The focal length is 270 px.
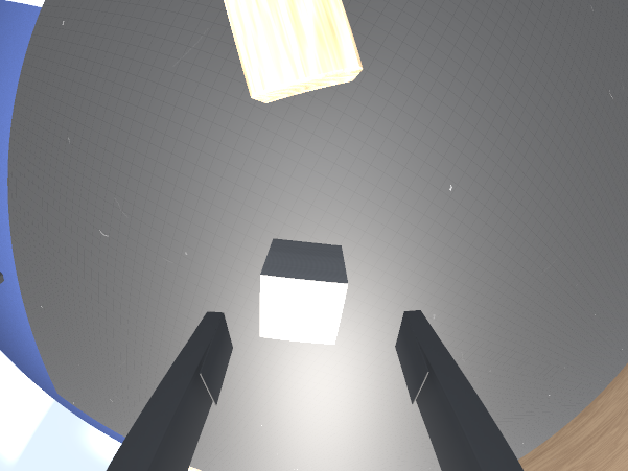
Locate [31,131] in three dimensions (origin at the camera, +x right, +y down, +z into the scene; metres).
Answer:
(-0.234, -0.086, 0.126)

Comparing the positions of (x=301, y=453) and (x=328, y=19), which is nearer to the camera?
(x=328, y=19)

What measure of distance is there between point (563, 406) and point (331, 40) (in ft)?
2.28

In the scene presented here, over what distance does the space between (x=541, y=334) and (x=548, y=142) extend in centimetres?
19.9

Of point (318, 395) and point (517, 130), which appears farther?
point (318, 395)

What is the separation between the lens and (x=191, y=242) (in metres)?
0.16

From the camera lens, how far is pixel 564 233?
0.16m

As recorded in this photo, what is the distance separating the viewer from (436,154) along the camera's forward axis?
139 millimetres

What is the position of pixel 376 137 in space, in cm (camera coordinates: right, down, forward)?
(3.4, -5.2, 13.7)

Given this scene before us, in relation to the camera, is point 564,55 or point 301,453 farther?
point 301,453

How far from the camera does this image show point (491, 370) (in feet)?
0.72

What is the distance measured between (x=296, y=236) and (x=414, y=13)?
0.15 m

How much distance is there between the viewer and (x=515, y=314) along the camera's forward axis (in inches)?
7.44

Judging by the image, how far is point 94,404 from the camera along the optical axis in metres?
0.29

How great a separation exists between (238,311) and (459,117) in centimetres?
19.1

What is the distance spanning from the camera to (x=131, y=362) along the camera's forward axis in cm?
22.2

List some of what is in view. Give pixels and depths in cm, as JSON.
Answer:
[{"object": "block", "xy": [302, 291], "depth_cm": 12.7}]

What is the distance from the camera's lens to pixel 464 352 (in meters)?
0.20
